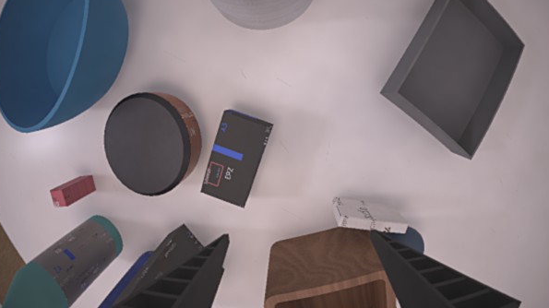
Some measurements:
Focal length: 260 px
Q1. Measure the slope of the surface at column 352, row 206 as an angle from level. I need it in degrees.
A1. 90

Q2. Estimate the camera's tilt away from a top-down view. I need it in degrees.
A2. 13

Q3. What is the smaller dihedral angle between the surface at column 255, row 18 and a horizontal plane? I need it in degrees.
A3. 90

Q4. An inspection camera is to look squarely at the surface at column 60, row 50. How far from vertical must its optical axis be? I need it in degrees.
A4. 0

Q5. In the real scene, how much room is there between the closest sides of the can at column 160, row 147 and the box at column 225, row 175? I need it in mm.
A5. 13

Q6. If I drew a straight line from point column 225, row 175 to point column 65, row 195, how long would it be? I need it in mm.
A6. 162

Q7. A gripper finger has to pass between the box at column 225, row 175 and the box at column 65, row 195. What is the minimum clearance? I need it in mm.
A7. 136

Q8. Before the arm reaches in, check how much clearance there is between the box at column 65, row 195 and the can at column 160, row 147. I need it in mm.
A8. 57

